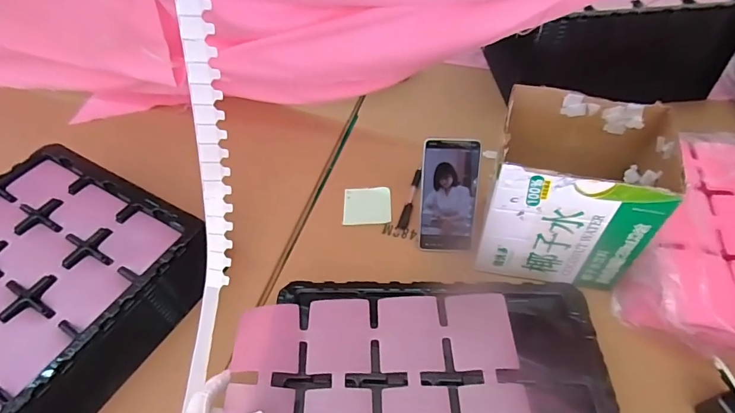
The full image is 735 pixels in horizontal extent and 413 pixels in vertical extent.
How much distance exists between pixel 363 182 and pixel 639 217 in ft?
1.335

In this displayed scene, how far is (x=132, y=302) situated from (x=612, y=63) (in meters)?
0.839

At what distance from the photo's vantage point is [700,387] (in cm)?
49.4

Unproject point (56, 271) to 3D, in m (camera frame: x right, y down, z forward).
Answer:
(-0.389, 0.081, 0.540)

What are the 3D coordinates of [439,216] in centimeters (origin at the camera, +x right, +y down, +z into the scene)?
(10.2, 1.5, 61.6)

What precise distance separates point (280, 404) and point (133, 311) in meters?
0.215

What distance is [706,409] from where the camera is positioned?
472 mm

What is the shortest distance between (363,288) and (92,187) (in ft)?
1.393

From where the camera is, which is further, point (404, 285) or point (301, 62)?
point (301, 62)

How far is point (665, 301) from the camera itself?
1.595 feet

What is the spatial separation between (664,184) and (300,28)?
51.5 centimetres

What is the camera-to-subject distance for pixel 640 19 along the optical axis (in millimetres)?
695

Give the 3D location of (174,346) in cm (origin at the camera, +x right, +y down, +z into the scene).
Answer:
(-25.9, 18.8, 57.9)

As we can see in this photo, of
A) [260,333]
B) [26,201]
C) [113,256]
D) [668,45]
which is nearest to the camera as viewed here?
[260,333]

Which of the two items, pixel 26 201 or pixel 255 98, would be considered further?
pixel 255 98

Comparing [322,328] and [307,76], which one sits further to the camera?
[307,76]

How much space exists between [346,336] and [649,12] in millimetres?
685

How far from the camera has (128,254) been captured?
0.555 metres

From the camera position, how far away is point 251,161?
2.282 ft

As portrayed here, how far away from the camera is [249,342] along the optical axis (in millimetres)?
487

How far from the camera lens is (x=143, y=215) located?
59.1cm

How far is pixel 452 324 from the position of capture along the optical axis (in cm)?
50.9

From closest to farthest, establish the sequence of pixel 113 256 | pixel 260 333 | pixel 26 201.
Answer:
pixel 260 333
pixel 113 256
pixel 26 201
